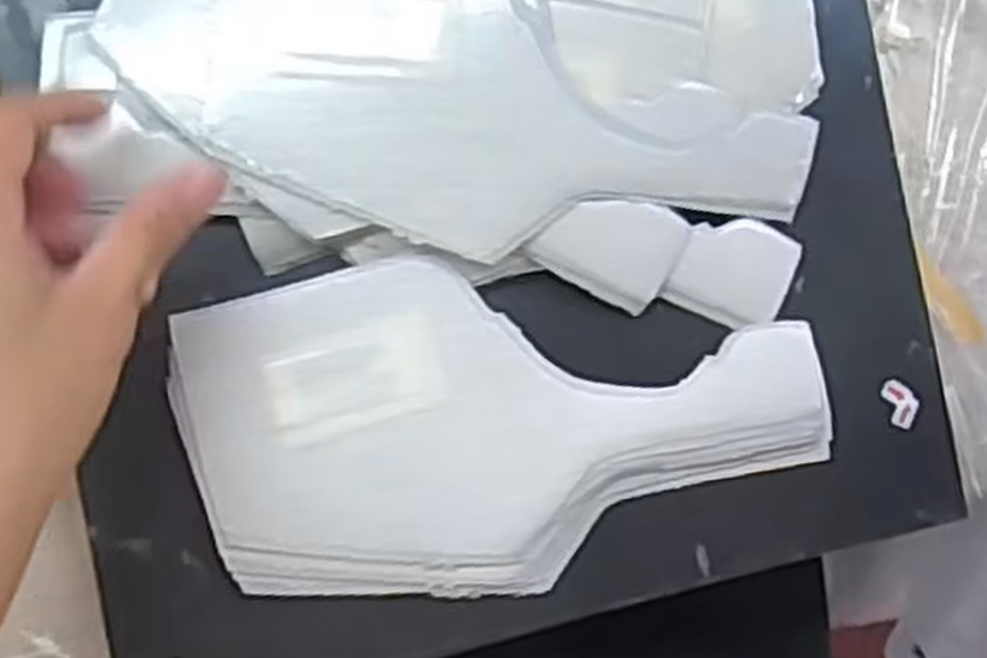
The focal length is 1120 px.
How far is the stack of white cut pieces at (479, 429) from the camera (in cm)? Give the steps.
Edges: (174, 417), (832, 417)
Actual size ≈ 22.4 cm
Size in the image = 832 - 174 = 658 px
Depth = focal length * actual size / size in the image = 1120 * 22.4 / 658 = 38.1 cm
